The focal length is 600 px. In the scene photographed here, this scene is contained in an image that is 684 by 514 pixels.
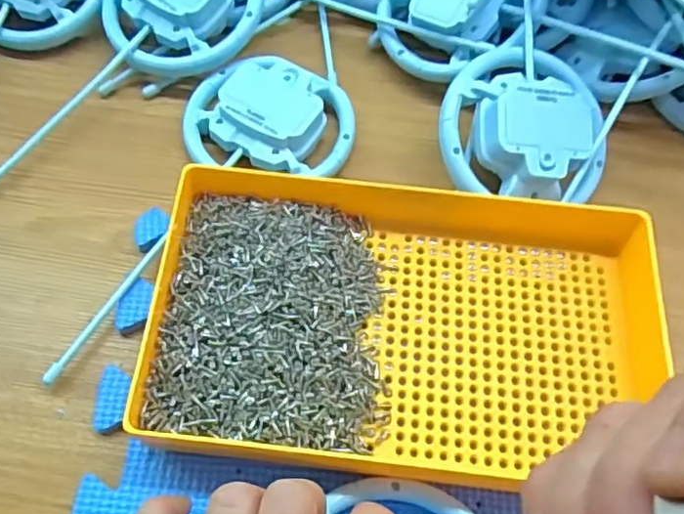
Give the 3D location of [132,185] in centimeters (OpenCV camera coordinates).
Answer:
(-13.5, -4.5, 38.2)

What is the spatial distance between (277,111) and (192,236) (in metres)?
0.099

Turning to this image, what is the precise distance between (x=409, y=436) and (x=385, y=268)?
92 mm

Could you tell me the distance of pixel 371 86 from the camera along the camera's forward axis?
42.6 centimetres

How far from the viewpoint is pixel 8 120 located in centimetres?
40.1

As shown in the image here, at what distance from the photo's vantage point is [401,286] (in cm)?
32.4

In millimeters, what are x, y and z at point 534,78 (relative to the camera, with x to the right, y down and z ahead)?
(110, -101, 377)

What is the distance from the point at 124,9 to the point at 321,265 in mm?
230

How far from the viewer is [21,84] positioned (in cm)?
41.2

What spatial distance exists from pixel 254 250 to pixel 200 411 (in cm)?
9.0

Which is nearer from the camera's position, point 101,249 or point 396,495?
point 396,495

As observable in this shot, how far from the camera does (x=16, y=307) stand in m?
0.319

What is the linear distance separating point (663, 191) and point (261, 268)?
269 millimetres

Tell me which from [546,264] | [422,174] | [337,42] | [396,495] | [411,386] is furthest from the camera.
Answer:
[337,42]

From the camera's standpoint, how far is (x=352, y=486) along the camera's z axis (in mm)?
263

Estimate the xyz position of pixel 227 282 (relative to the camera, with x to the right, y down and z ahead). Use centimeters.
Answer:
(-5.8, 1.4, 29.8)

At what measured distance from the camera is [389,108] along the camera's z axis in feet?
1.373

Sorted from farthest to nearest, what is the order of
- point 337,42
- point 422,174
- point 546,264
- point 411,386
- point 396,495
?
point 337,42, point 422,174, point 546,264, point 411,386, point 396,495

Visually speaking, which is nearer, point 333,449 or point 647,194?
point 333,449

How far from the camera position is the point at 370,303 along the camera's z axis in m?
0.314

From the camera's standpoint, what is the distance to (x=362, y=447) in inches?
10.78

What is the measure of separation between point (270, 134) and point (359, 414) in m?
0.175

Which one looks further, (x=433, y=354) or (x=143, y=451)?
(x=433, y=354)
